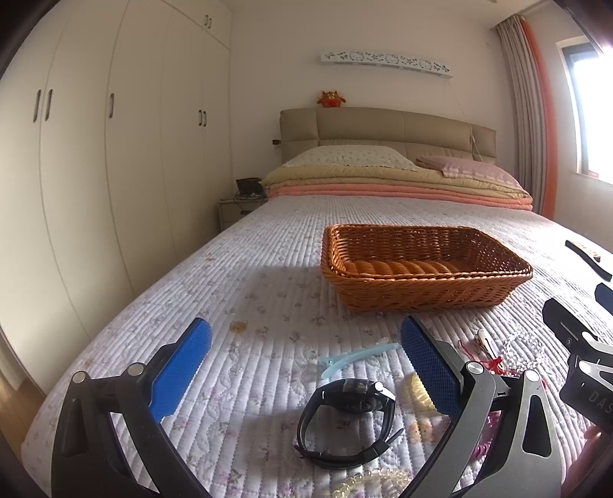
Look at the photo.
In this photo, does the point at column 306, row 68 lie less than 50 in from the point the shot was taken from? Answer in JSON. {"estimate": false}
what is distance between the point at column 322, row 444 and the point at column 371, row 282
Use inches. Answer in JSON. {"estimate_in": 5.7}
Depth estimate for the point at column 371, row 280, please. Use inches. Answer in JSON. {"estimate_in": 8.3}
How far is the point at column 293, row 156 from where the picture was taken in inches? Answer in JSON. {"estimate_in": 66.6}
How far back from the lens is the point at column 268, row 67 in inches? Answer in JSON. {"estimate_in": 61.9}
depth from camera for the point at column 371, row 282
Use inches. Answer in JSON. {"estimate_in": 8.3}
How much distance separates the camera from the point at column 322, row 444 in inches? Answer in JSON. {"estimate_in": 4.8}
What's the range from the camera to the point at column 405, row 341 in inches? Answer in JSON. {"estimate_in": 4.1}
